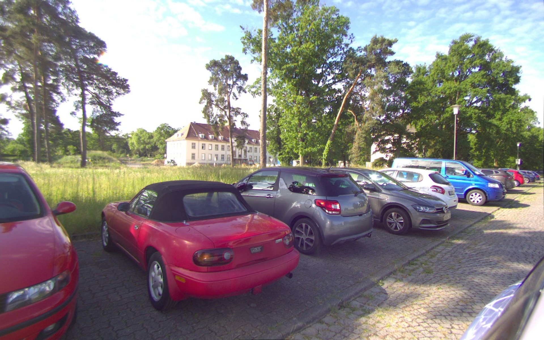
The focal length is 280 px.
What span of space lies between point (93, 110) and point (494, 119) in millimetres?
67229

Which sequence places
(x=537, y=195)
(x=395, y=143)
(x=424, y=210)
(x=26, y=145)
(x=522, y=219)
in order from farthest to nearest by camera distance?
1. (x=395, y=143)
2. (x=26, y=145)
3. (x=537, y=195)
4. (x=522, y=219)
5. (x=424, y=210)

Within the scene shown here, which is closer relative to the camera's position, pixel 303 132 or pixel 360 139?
pixel 360 139

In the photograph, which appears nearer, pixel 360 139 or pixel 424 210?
pixel 424 210

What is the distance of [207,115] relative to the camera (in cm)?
5297

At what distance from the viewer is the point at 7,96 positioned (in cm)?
3923

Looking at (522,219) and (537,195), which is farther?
(537,195)

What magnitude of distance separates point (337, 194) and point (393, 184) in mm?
3264

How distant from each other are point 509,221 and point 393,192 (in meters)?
4.33

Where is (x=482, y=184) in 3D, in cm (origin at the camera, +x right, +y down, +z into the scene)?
(913, 73, 1197)

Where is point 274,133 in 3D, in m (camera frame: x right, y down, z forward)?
(1.47, -8.17, 72.13)

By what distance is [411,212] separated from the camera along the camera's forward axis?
249 inches

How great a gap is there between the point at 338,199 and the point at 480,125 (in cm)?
6352

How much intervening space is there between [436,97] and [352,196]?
67.5 metres

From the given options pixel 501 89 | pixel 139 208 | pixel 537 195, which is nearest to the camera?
pixel 139 208

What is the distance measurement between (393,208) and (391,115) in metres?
49.2

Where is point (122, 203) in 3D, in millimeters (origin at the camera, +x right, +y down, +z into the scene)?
(-2017, 490, 3899)

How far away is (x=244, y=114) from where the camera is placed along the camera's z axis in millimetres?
54632

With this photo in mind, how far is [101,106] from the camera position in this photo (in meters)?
40.7

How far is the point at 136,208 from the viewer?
12.6ft

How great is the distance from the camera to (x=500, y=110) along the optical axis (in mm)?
49823

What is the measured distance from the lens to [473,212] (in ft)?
32.1

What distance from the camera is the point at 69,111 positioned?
36479 millimetres
